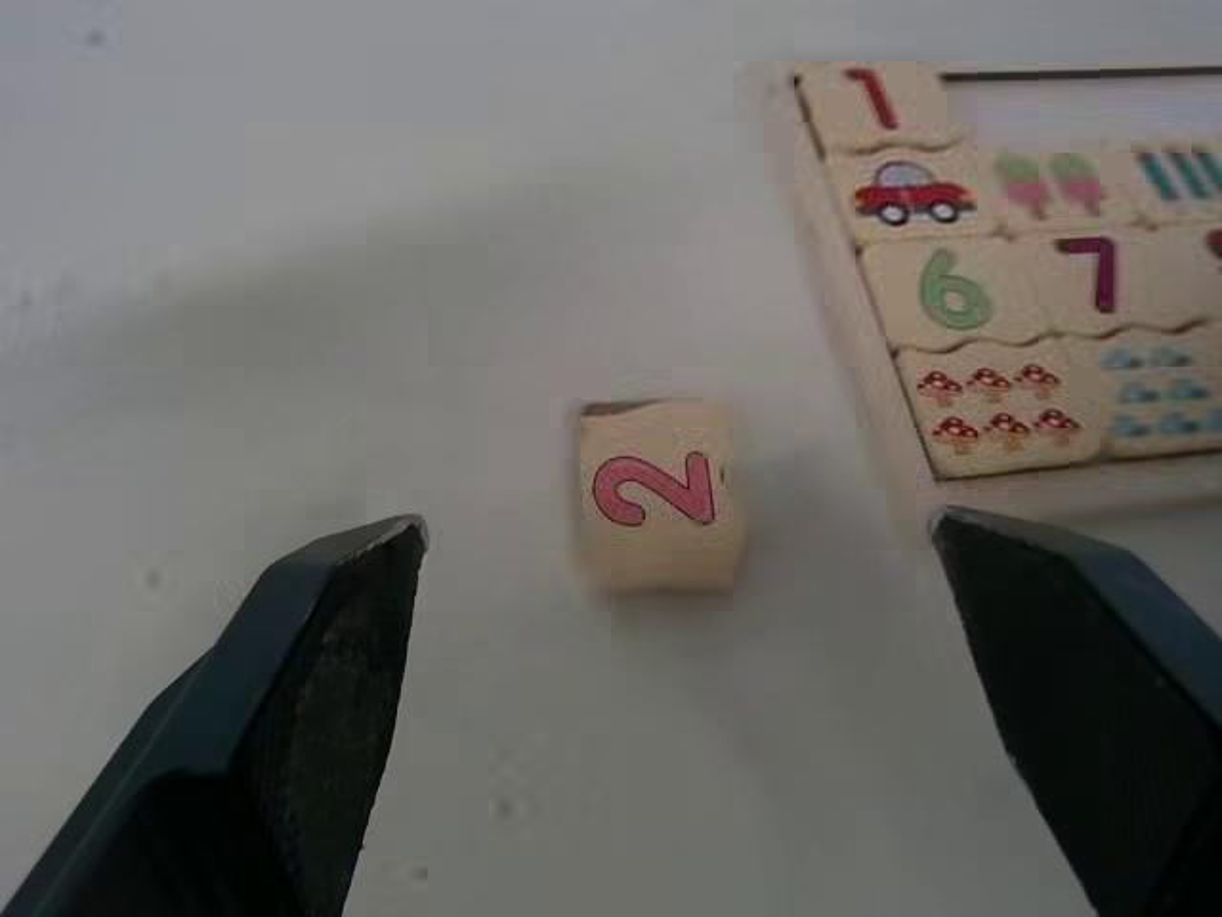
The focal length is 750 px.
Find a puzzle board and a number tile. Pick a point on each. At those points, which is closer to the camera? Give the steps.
Puzzle board: pixel (1024, 291), depth ≈ 15.8 cm
Number tile: pixel (663, 526), depth ≈ 13.1 cm
Comparison: 13.1 < 15.8
Closer: number tile
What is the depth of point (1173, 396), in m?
0.150
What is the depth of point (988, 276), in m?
0.159
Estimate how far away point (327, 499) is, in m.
0.130
